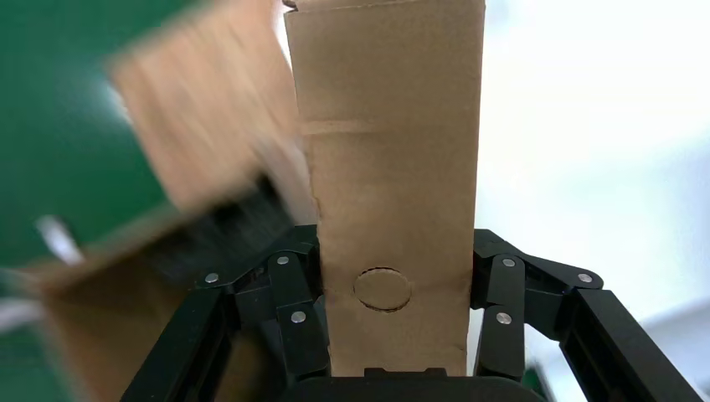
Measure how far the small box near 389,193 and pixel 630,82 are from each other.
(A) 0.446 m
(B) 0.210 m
A
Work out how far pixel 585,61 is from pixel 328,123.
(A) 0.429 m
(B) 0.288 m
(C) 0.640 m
A
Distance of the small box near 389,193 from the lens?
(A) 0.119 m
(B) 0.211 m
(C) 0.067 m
A
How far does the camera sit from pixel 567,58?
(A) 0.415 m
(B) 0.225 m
A
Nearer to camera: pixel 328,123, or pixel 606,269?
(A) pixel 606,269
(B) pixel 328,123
B
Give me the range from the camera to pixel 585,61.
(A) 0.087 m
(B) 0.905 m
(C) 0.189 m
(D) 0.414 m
D
